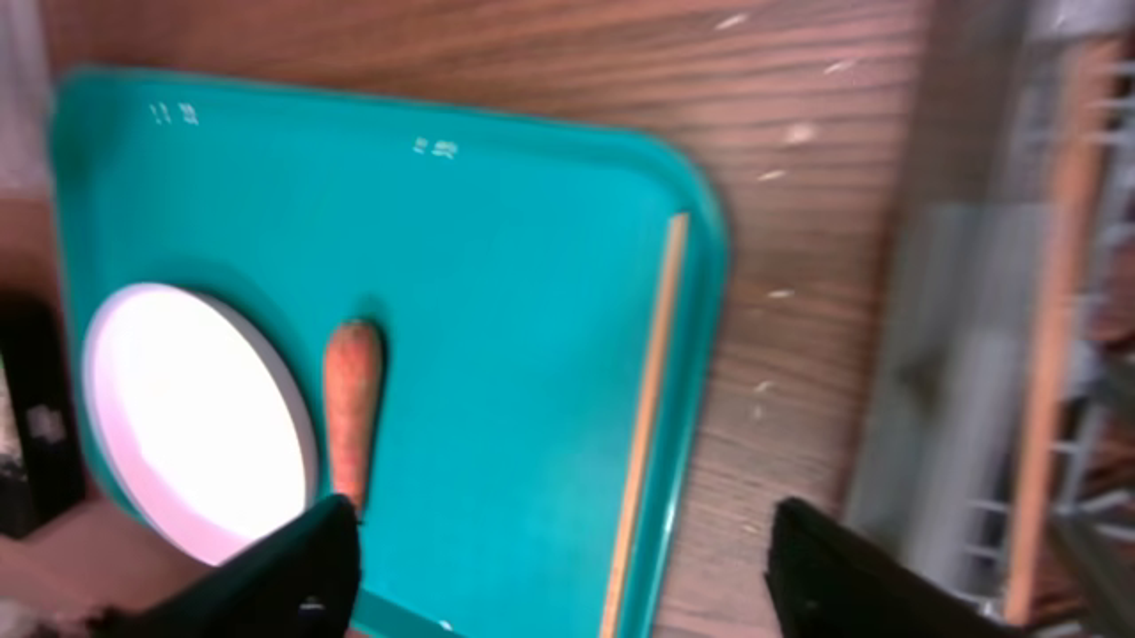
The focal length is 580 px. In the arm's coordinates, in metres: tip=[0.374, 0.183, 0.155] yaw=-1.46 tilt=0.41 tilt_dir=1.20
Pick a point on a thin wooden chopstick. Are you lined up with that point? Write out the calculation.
Thin wooden chopstick: pixel (680, 222)
Where the gripper would land: (700, 319)
Offset right in the image ~ -0.012 m
Offset up in the image ~ 0.038 m
Image right, in the arm's axes = (cos(yaw), sin(yaw)) = (cos(-1.46), sin(-1.46)) = (0.111, -0.994)
Image up, in the arm's axes = (-sin(yaw), cos(yaw)) = (0.994, 0.111)
Move = offset right * image right + offset up * image up = -0.012 * (0.111, -0.994) + 0.038 * (0.994, 0.111) = (0.036, 0.016) m
Target = tip + move = (0.374, 0.183) + (0.036, 0.016) = (0.410, 0.199) m
Length of the move = sqrt(0.036**2 + 0.016**2) = 0.039 m
Lined up (within 0.02 m)? 0.039 >= 0.02, so no
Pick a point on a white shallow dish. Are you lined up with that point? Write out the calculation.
White shallow dish: pixel (195, 401)
Where the gripper would land: (700, 319)
Offset right in the image ~ -0.322 m
Offset up in the image ~ -0.088 m
Image right, in the arm's axes = (cos(yaw), sin(yaw)) = (cos(-1.46), sin(-1.46)) = (0.111, -0.994)
Image up, in the arm's axes = (-sin(yaw), cos(yaw)) = (0.994, 0.111)
Move = offset right * image right + offset up * image up = -0.322 * (0.111, -0.994) + (-0.088) * (0.994, 0.111) = (-0.123, 0.310) m
Target = tip + move = (0.374, 0.183) + (-0.123, 0.310) = (0.251, 0.493) m
Length of the move = sqrt((-0.123)**2 + 0.310**2) = 0.334 m
Lined up (within 0.02 m)? 0.334 >= 0.02, so no
